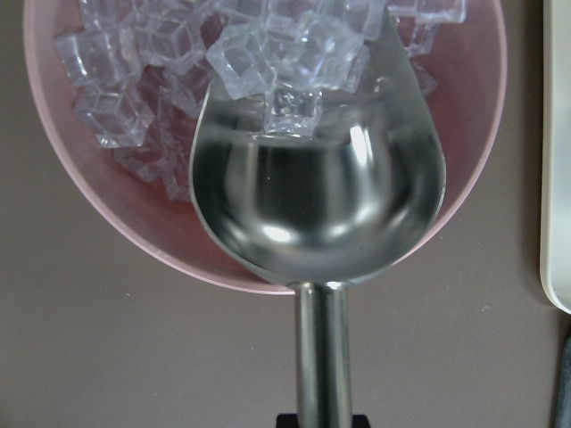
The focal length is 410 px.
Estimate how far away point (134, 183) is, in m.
0.209
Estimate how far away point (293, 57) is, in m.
0.183
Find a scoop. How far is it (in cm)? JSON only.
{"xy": [318, 211], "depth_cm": 16.7}
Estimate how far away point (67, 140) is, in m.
0.178
